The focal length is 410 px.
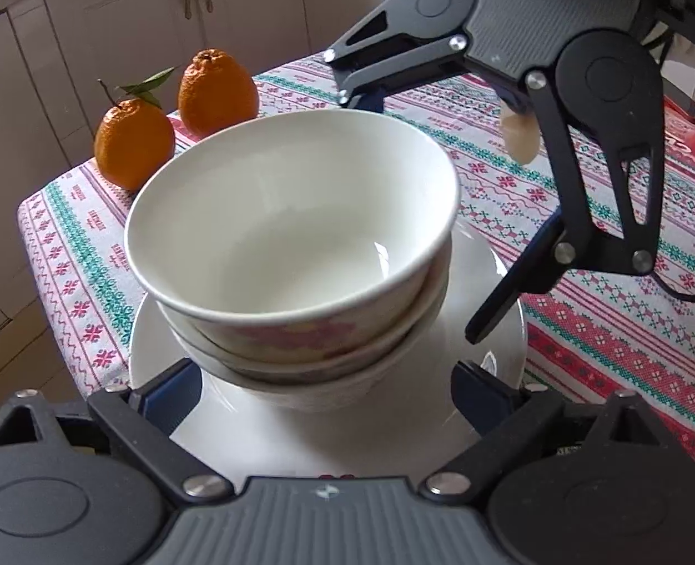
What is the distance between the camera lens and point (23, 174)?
718 millimetres

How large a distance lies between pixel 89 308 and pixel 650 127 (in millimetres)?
327

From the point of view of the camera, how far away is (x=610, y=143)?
112 mm

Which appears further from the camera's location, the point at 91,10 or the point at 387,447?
the point at 91,10

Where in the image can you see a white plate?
(492,281)

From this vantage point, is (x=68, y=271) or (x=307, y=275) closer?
(x=307, y=275)

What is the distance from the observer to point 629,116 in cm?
10.8

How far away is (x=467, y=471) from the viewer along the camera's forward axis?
66 mm

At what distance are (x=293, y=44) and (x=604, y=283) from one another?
124.1cm

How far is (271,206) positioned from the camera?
163 mm

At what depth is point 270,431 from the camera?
17.6 centimetres

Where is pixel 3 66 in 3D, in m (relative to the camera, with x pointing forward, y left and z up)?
(0.552, 0.724, 0.452)

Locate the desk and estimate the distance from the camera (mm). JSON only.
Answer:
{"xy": [609, 326], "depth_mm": 217}

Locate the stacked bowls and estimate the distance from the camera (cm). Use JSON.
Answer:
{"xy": [292, 248], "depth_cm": 16.1}

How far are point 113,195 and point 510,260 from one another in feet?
1.137

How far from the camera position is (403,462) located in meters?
0.162

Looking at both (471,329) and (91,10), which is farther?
(91,10)

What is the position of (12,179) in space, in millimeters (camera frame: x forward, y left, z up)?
(699, 768, 230)

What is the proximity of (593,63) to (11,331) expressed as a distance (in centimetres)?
125.2

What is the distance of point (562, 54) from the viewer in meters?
0.120
